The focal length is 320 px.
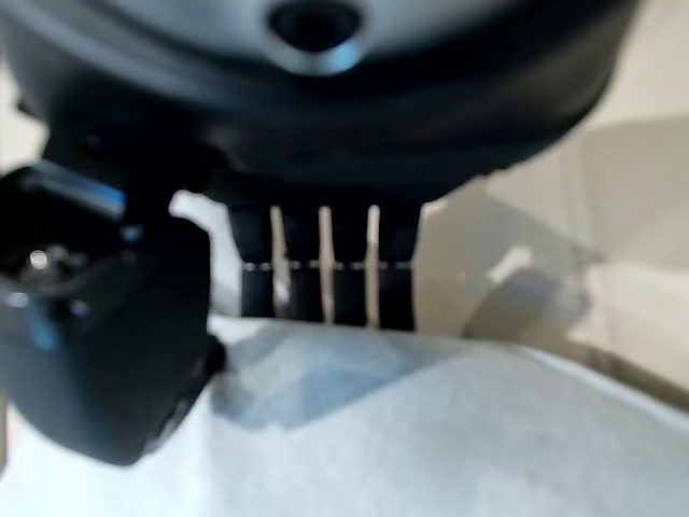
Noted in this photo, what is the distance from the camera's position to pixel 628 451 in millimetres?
95

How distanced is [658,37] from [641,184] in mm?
55

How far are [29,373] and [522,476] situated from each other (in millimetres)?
127

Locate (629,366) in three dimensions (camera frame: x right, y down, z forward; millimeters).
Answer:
(109, 37, 123)

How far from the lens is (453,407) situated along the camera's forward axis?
0.112m

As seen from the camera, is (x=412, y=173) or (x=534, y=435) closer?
(x=412, y=173)

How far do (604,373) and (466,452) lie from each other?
6.8 cm

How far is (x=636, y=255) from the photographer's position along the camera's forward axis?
12.8cm

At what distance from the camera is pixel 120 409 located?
2.69 inches

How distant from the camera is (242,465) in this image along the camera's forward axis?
11.7cm

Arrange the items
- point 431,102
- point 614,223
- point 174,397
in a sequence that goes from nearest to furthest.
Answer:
point 431,102 < point 174,397 < point 614,223

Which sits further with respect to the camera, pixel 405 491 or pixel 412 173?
pixel 405 491

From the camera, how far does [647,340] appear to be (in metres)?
0.123

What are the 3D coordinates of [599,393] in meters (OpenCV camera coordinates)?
(0.087, 0.042, 0.110)

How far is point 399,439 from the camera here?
0.357 ft

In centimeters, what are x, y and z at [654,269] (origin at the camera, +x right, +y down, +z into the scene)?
(11.9, 0.0, 12.5)

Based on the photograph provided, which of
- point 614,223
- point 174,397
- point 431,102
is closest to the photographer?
point 431,102

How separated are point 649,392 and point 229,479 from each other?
157 millimetres

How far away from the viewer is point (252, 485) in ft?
0.375

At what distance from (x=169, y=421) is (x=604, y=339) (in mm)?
161

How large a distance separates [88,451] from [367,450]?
0.257ft

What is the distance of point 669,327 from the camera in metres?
0.120

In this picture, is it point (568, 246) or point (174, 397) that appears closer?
point (174, 397)
